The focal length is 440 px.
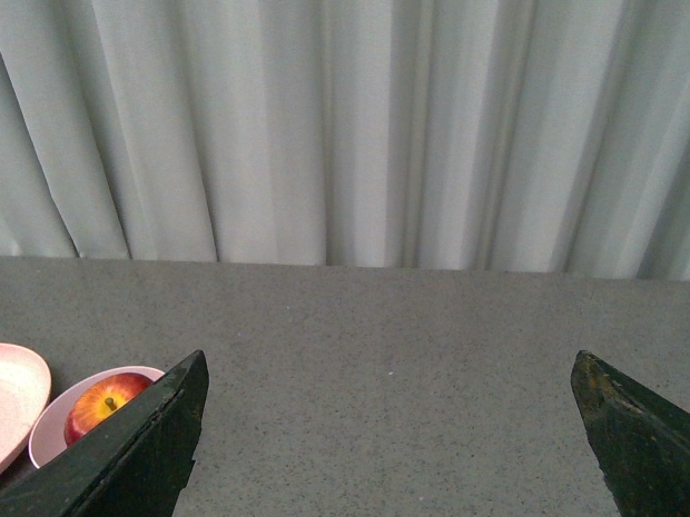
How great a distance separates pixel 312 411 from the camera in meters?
0.452

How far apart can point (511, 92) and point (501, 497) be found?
1.602 ft

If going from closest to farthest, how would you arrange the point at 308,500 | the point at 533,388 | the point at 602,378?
the point at 602,378
the point at 308,500
the point at 533,388

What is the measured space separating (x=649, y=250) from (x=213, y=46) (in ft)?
2.302

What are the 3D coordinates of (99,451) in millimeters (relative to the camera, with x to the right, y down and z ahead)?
(-38, 30, 68)

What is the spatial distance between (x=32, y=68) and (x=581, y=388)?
683 mm

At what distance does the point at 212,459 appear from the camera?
0.406 metres

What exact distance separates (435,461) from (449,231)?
0.368 metres

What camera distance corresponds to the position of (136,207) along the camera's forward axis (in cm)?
67.4

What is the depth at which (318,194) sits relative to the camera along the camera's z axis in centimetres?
64.5

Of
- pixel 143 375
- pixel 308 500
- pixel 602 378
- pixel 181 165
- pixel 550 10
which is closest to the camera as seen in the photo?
pixel 602 378

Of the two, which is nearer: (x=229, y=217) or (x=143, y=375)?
(x=143, y=375)

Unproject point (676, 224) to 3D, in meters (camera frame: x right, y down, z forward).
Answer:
(0.498, -0.052, 0.660)

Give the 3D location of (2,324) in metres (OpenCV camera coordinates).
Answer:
(-0.454, 0.087, 0.582)

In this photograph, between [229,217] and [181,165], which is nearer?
[181,165]

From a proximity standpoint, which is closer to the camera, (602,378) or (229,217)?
(602,378)

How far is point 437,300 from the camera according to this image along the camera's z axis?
0.620 meters

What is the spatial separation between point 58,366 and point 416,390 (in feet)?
1.364

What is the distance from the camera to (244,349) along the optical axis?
53.3cm

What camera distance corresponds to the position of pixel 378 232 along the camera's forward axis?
0.671 meters

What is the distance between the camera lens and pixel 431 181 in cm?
65.7

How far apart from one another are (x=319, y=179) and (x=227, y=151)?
0.134 m

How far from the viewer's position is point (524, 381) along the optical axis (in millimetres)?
484
